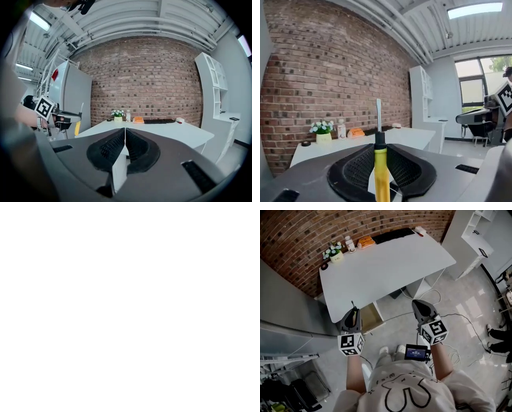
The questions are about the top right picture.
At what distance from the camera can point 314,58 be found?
519mm

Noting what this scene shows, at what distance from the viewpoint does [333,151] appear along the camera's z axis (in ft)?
1.301

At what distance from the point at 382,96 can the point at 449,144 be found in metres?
2.249

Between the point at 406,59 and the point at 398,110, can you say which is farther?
the point at 406,59

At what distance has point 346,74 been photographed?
29.87 inches

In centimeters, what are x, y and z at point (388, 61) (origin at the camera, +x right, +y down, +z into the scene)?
(4.8, -67.9, 130.2)

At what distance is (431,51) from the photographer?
238.1cm

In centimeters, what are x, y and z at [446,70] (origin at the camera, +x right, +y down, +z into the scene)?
(195.1, -99.4, 220.0)

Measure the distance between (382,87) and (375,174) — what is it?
1.098m

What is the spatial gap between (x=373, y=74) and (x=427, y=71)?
2.317 metres

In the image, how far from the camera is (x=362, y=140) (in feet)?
2.092

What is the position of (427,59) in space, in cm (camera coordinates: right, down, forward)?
(131.6, -133.3, 229.0)

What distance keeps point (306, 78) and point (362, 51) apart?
726 mm

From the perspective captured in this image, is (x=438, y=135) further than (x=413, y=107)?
No

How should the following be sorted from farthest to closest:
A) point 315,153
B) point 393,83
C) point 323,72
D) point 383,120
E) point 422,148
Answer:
point 393,83 → point 383,120 → point 323,72 → point 422,148 → point 315,153

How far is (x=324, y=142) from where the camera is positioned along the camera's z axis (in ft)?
1.527

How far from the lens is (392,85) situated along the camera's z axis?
132.9 cm

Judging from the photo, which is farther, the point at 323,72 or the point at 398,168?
the point at 323,72

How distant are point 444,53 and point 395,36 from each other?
1856mm

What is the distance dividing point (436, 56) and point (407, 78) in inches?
67.54

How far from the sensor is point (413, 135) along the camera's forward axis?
76.4 cm

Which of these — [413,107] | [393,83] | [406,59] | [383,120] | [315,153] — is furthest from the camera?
[406,59]

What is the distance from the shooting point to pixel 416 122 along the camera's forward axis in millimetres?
1552
